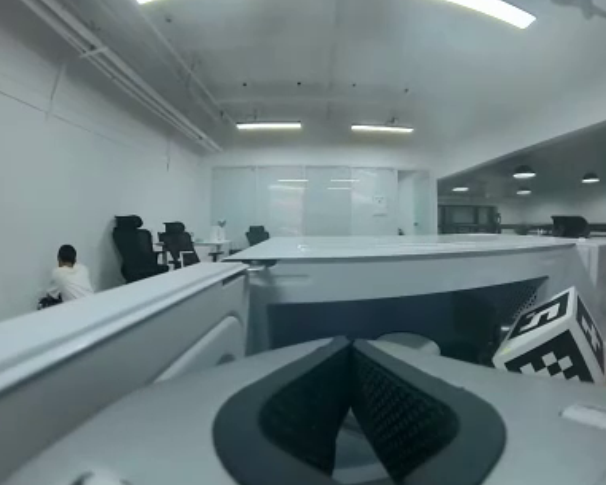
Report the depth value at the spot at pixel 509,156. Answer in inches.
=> The spot at pixel 509,156 sits about 117.3 in away.
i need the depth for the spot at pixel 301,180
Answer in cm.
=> I'd say 566.6 cm.
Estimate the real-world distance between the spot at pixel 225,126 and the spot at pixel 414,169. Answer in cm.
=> approx 493.6 cm
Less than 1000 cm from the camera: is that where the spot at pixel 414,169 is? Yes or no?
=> Yes
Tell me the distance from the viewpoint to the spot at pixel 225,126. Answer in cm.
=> It's 568.4 cm away.
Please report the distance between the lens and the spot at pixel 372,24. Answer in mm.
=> That's 2484 mm.
